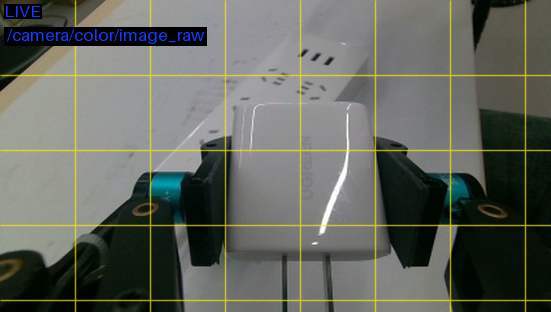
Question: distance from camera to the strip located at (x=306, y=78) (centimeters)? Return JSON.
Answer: {"value_cm": 25.3}

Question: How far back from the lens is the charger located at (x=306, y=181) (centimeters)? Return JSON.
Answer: {"value_cm": 8.6}

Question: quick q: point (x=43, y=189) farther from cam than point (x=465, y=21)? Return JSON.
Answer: {"value": false}

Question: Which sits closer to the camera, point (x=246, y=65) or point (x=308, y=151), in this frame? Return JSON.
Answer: {"value": "point (x=308, y=151)"}

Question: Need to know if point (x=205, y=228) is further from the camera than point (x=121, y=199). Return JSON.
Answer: {"value": false}

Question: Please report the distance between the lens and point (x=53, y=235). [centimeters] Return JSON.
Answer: {"value_cm": 23.2}

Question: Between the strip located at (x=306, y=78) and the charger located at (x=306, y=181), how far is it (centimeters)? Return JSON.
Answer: {"value_cm": 18.5}

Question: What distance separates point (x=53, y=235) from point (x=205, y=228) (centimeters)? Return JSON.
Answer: {"value_cm": 23.4}

